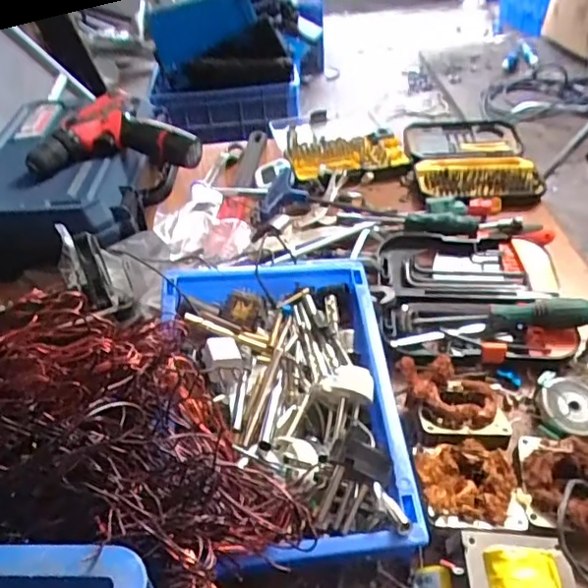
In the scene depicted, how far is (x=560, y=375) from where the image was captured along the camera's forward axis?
0.63 m

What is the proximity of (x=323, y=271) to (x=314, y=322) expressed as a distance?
0.08 metres

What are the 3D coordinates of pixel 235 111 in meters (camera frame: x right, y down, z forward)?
(-0.245, -0.764, 2.468)

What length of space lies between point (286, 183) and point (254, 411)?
44.3 cm

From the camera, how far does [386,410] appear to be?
512 mm

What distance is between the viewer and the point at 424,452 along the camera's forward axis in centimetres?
53.4

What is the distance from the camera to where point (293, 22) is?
257.6 centimetres

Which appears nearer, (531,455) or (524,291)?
(531,455)

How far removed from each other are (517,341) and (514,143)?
444mm

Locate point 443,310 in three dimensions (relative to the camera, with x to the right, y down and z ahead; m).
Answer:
(0.176, 0.019, 0.690)

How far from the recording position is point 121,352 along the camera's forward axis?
42.6 centimetres

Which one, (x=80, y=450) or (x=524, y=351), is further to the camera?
(x=524, y=351)

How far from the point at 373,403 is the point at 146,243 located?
0.39m

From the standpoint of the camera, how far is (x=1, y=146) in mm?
890

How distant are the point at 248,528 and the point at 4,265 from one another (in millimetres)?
538

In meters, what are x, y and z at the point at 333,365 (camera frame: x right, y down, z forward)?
(0.038, 0.068, 0.559)

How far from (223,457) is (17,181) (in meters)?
0.54

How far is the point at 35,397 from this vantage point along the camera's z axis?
1.316ft

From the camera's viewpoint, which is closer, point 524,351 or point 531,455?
point 531,455

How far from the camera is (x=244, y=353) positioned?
22.29 inches

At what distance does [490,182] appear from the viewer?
2.960 feet

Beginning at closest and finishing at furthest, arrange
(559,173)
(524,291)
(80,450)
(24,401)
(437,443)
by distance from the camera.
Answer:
(80,450) → (24,401) → (437,443) → (524,291) → (559,173)

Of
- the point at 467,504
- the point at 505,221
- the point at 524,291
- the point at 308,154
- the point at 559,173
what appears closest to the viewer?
the point at 467,504
